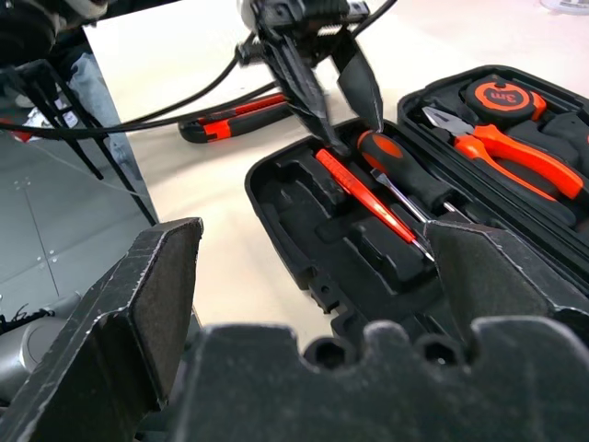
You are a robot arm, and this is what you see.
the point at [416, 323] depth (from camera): 0.20 meters.
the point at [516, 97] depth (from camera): 0.31 meters.
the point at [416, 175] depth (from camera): 0.26 meters.
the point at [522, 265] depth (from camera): 0.06 meters.
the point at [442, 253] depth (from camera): 0.09 meters.
